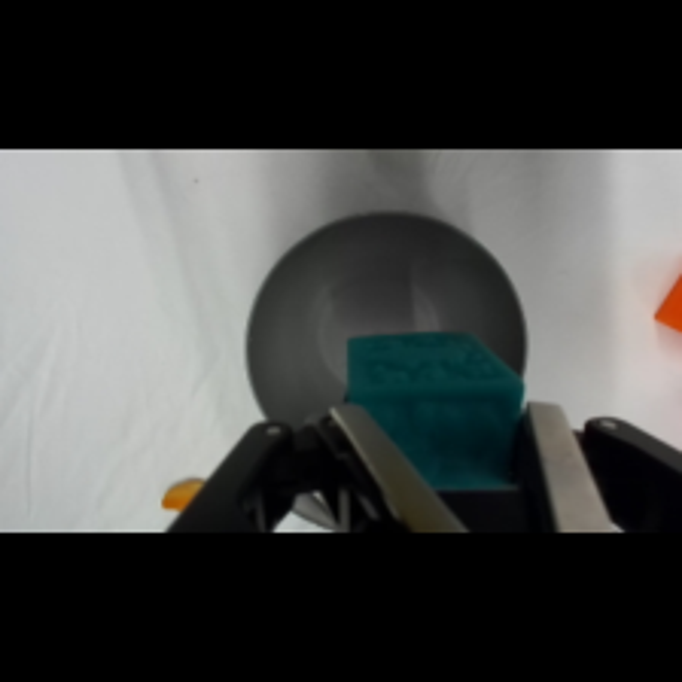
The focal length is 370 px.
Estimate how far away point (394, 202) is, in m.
0.268
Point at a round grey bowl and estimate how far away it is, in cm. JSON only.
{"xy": [305, 312], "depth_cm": 27.6}
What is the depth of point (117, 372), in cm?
30.6
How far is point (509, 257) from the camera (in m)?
0.272
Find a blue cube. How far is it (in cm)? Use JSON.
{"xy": [433, 403], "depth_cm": 11.7}
